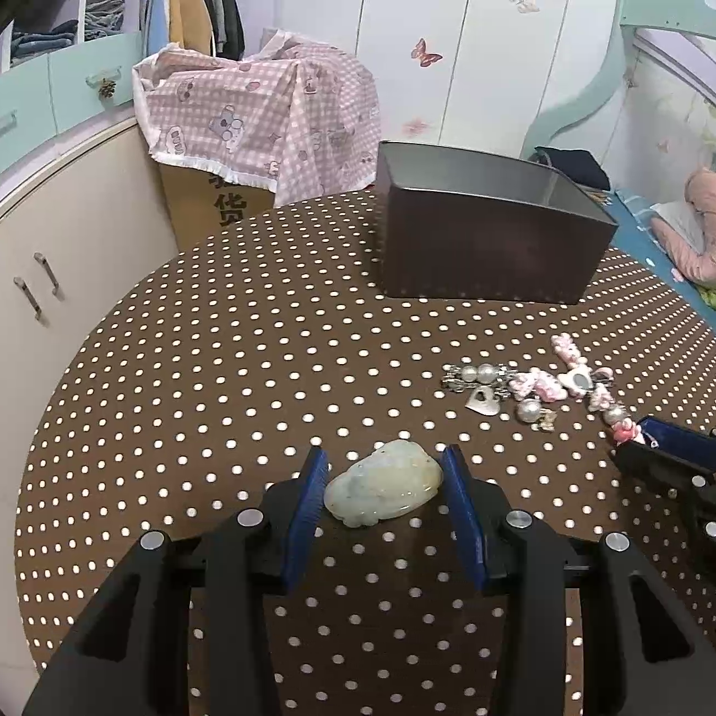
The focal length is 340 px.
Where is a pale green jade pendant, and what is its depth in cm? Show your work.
Pixel: (383, 485)
Edge pixels: (364, 457), (401, 516)
Size in the image = sqrt((401 - 364)**2 + (516 - 457)**2) = 70 px
Physical size ~ 2.6 cm
Depth = focal length * physical size / size in the image = 340 * 2.6 / 70 = 12.6 cm
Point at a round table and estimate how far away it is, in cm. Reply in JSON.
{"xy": [220, 358], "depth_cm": 15.9}
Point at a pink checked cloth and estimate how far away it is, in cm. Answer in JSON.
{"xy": [265, 121], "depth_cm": 55.7}
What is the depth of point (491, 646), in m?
0.090
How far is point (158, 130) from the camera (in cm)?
54.0
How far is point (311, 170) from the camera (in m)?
0.655
